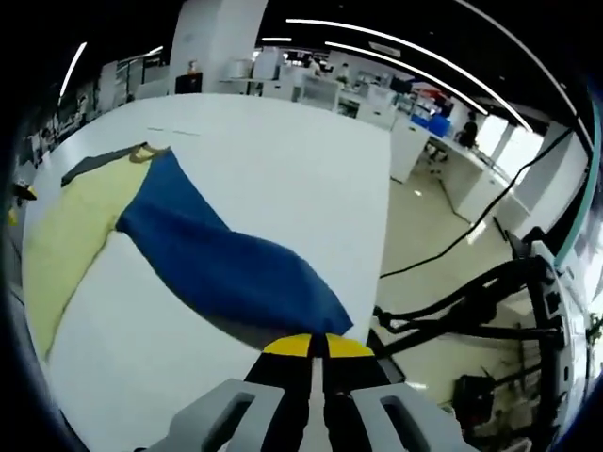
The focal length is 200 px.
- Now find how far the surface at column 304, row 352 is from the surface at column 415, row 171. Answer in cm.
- 308.3 centimeters
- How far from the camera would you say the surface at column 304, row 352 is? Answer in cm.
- 8.5 centimeters
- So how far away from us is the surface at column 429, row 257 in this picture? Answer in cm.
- 145.1 centimeters
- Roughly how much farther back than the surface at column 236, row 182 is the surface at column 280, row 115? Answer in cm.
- 23.0 centimeters
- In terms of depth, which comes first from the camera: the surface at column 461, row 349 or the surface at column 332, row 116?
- The surface at column 332, row 116
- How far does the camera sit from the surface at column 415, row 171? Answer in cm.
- 253.3 centimeters
